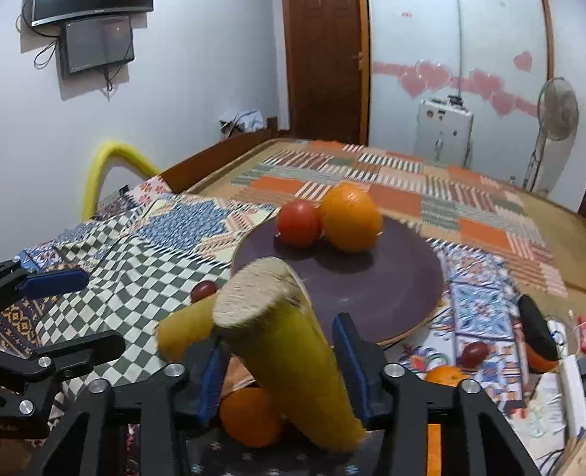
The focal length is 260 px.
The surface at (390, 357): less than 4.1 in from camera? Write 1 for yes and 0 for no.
0

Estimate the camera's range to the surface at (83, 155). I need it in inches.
~36.9 in

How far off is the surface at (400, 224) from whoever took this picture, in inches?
~11.0 in

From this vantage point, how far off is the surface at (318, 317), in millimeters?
~197 mm

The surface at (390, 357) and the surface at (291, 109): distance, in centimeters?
~294.1 cm

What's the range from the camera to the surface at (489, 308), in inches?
~8.0 in

